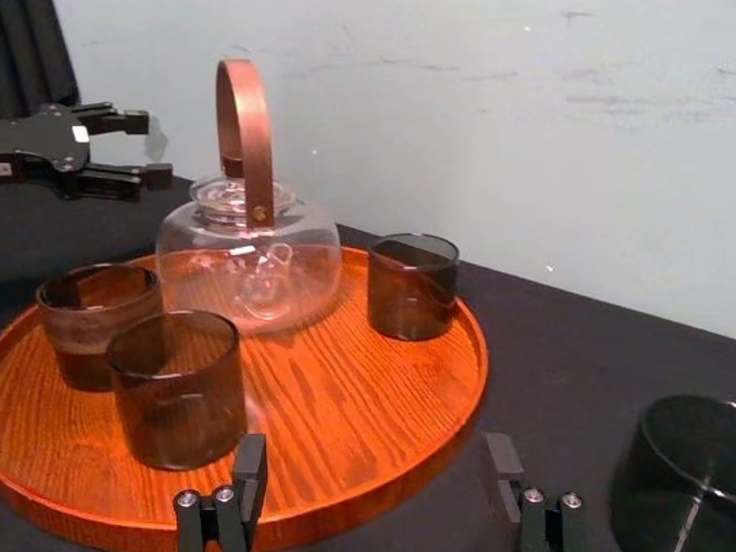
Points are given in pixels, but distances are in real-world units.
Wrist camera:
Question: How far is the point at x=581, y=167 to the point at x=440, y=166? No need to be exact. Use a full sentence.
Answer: The distance from the point at x=581, y=167 to the point at x=440, y=166 is 14 centimeters.

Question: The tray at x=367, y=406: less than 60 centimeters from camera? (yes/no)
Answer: yes

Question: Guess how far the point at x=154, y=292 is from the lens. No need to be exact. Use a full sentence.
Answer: Judging by eye, the point at x=154, y=292 is 33 centimeters from the camera.

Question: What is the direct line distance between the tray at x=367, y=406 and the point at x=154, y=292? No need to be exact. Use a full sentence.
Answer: The distance from the tray at x=367, y=406 to the point at x=154, y=292 is 15 centimeters.

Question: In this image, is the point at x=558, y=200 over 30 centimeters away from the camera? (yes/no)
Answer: yes

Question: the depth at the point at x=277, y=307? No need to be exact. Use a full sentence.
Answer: From where the picture was taken, the point at x=277, y=307 is about 37 centimeters away.

